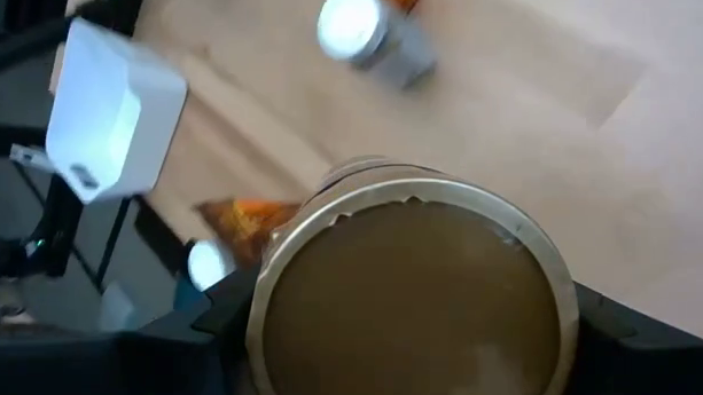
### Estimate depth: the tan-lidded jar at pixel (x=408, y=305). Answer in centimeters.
7.2 cm

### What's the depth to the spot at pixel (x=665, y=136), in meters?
0.238 m

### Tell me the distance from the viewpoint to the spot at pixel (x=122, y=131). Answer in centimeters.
55.8 cm

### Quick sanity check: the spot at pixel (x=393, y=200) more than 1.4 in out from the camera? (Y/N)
Y

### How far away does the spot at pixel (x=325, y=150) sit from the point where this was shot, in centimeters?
37.7 cm

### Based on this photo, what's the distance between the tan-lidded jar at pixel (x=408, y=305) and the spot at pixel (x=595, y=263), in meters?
0.255 m

